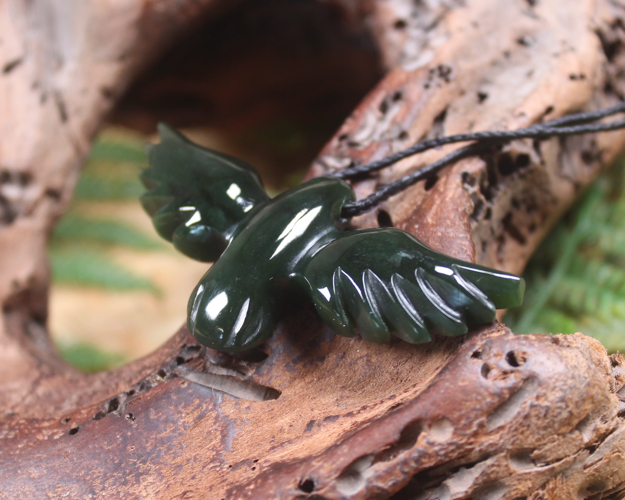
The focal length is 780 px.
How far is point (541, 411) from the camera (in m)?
0.090
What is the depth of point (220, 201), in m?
0.117
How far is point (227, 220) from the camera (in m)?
0.116
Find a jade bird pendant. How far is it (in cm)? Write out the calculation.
Location: (303, 256)
Edges: (141, 200), (493, 318)
Size in pixels = √((493 − 141)² + (318 − 200)²) = 371 px
Physical size ≈ 5.0 cm
Distance from the camera = focal length × physical size / size in pixels = 780 × 5.0 / 371 = 10.5 cm
